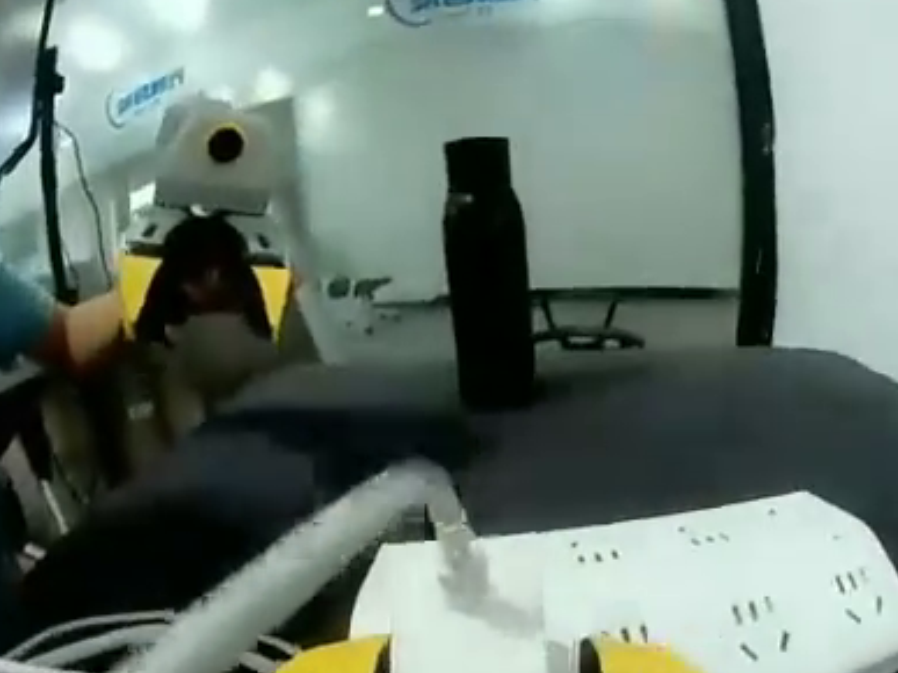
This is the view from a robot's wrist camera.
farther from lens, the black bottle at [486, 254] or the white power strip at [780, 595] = The black bottle
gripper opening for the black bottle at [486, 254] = 5.9 cm
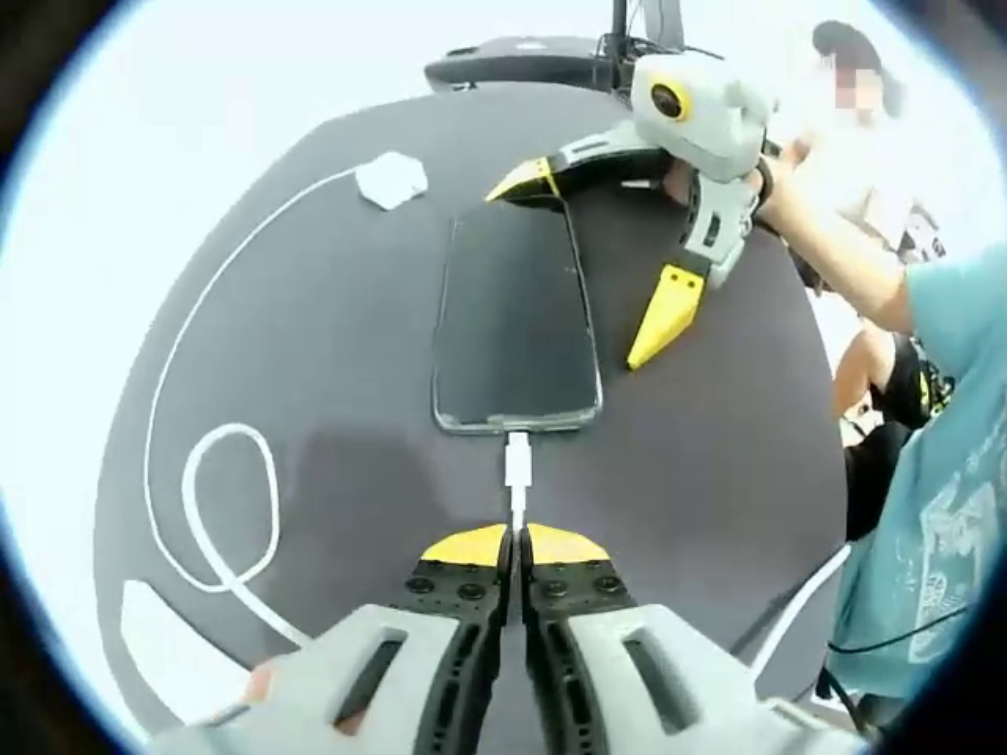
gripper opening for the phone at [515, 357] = 7.9 cm
